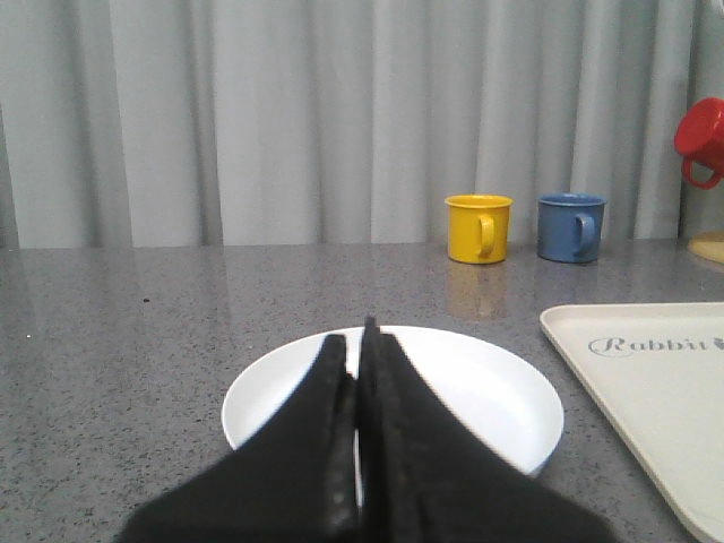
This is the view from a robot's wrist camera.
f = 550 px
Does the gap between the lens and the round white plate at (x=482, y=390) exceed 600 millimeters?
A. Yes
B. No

B

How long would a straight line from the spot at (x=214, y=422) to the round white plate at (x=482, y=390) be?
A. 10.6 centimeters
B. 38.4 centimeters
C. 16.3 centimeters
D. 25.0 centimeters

C

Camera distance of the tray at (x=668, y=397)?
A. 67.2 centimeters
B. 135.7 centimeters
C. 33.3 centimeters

C

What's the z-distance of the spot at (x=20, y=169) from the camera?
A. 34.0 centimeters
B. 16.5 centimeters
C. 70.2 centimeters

C

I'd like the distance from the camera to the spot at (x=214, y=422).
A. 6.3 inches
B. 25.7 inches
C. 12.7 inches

C

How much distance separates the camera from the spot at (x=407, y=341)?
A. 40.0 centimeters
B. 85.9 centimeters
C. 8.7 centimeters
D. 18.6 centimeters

A

